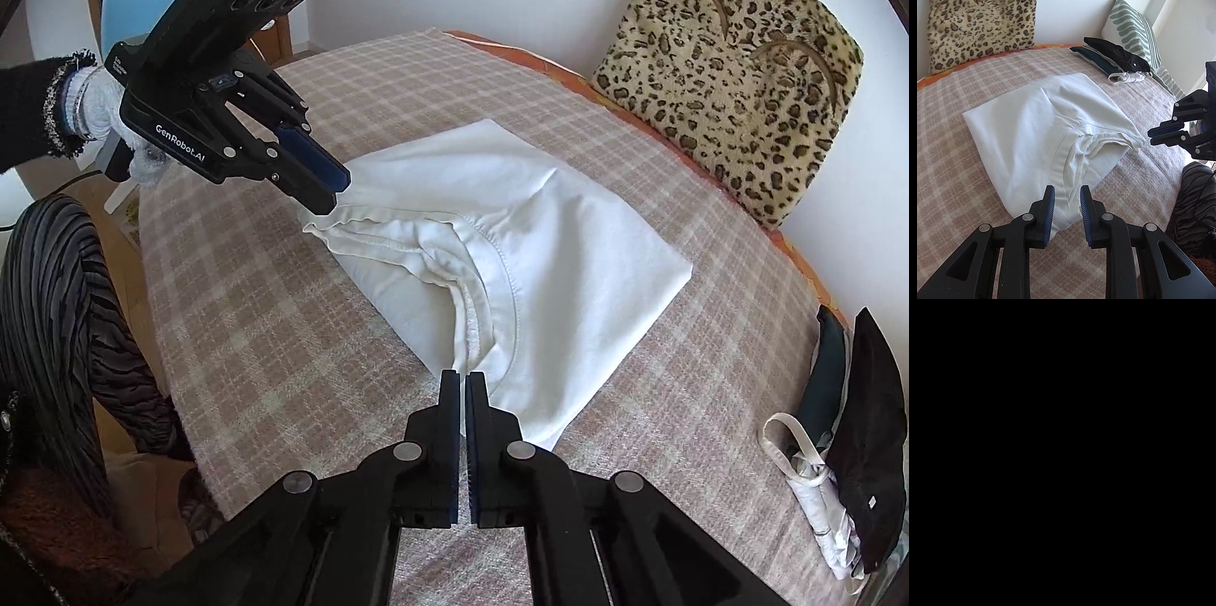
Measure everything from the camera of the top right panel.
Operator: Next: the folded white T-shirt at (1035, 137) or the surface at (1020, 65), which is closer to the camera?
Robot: The folded white T-shirt at (1035, 137).
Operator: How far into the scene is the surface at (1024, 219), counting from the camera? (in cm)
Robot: 7.4 cm.
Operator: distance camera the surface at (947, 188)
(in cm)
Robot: 13.1 cm.
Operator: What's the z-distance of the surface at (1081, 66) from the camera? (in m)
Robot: 0.386 m.
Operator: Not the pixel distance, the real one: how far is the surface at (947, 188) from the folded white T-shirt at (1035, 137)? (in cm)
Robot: 13.4 cm.
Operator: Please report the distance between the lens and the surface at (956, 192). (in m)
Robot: 0.132 m.
